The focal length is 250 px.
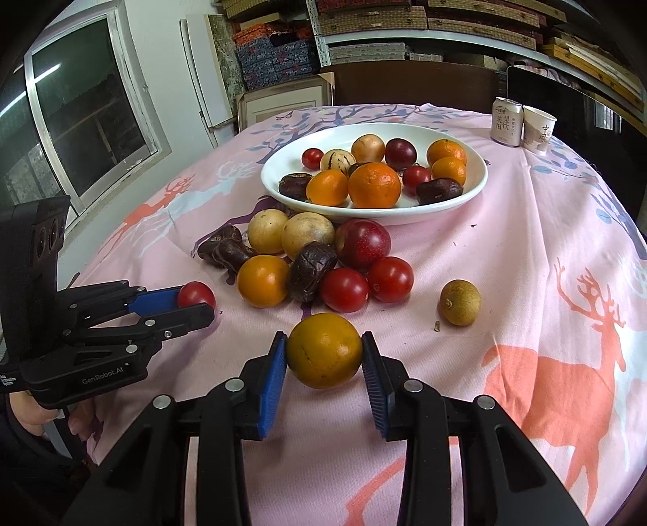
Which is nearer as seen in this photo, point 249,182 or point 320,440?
point 320,440

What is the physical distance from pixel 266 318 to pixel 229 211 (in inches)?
7.17

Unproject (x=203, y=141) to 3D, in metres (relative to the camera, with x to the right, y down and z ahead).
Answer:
(-0.739, -0.815, 1.227)

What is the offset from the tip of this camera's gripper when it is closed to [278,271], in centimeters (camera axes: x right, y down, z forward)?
(-3.2, -3.9, 3.4)

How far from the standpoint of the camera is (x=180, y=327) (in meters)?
0.138

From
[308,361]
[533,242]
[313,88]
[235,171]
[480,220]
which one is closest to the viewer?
[308,361]

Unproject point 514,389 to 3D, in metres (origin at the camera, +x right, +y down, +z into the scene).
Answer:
(0.106, 0.063, 0.098)

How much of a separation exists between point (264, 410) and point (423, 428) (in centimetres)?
4.8

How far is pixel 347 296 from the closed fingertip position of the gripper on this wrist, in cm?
3.4

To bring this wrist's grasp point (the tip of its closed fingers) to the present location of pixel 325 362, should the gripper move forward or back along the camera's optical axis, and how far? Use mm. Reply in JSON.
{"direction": "back", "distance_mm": 26}

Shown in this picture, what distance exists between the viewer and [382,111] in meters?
0.503

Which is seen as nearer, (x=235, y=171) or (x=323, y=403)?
(x=323, y=403)

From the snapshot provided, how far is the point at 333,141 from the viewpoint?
0.337m

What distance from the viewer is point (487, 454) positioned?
0.140ft

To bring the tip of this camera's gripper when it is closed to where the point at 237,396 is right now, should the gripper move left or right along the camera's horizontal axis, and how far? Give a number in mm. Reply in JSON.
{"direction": "left", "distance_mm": 30}

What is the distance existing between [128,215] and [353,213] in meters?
0.453

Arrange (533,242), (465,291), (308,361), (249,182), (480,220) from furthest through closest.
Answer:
(249,182) → (480,220) → (533,242) → (465,291) → (308,361)

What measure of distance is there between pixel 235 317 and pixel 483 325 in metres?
0.172

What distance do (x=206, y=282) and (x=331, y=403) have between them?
157mm

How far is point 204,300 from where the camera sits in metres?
0.166

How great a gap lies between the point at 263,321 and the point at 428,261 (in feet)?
0.429

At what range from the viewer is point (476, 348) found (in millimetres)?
120

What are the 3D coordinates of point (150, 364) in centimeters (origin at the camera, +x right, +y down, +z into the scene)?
(-14.1, 7.1, 15.6)

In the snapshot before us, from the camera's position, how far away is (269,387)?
0.079 metres

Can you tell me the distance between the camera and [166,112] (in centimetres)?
94.0

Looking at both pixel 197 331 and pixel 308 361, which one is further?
pixel 197 331

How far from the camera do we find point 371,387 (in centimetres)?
9.3
